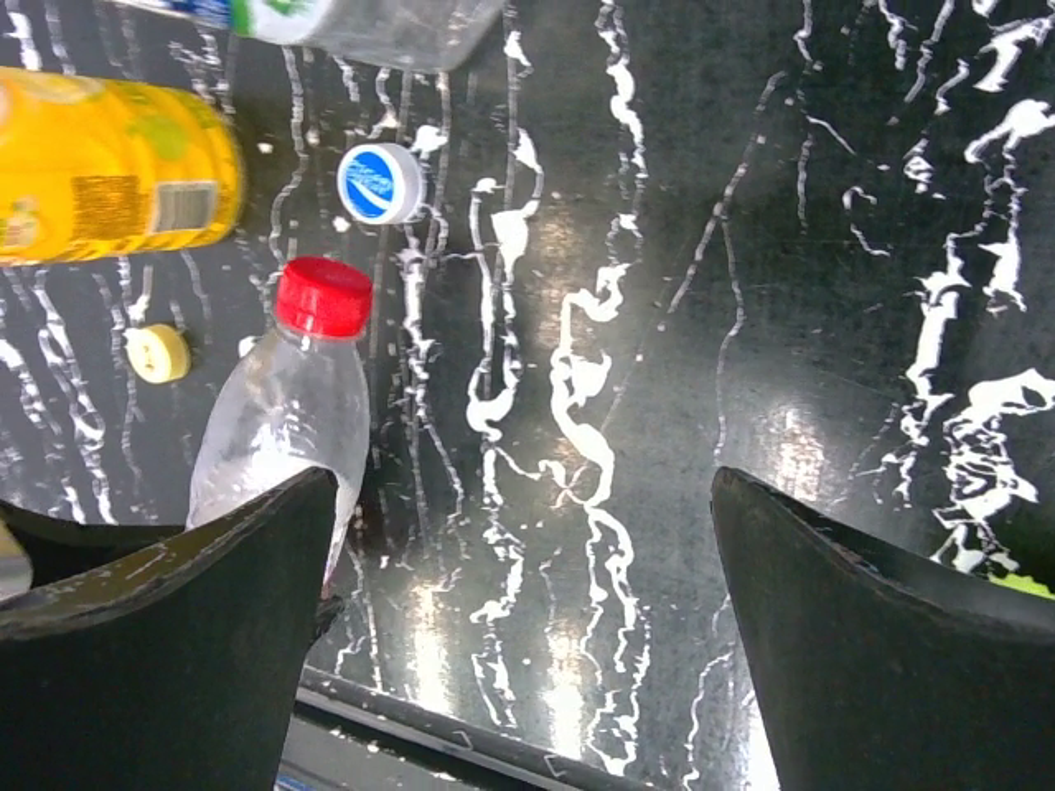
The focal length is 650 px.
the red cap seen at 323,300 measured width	1.2 inches
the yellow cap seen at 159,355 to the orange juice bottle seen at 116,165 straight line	4.9 inches
